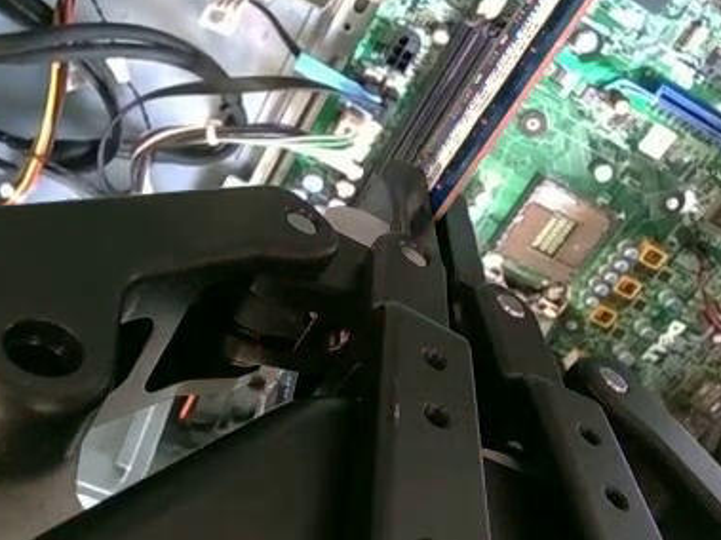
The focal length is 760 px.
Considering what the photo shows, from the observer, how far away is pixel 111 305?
0.252ft

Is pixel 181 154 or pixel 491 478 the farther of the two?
pixel 181 154

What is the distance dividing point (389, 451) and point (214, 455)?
0.056ft

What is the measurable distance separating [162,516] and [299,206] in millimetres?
59

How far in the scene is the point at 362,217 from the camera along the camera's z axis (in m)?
0.133

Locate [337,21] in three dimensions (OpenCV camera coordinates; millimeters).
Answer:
(-9, -101, 303)

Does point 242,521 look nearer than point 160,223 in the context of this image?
Yes

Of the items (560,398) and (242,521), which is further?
(560,398)

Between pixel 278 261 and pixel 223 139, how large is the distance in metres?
0.169

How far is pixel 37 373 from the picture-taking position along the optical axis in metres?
0.069

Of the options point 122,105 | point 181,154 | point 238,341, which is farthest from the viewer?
point 181,154

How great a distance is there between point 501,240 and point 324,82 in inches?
4.32

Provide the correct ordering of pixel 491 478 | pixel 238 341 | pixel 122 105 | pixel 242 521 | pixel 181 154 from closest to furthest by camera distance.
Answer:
pixel 242 521
pixel 491 478
pixel 238 341
pixel 122 105
pixel 181 154

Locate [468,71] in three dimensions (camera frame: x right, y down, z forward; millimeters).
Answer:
(43, -79, 296)

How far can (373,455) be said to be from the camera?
7.4 centimetres

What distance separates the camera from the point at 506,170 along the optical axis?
1.063 ft

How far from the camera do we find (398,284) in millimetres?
110

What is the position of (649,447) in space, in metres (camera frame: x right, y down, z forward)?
(0.040, 0.025, 0.105)

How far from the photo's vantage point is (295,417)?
83mm

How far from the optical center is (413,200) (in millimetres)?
143

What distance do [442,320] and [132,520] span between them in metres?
0.054

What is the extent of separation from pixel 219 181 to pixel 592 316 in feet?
0.608

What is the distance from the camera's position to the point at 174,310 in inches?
3.66
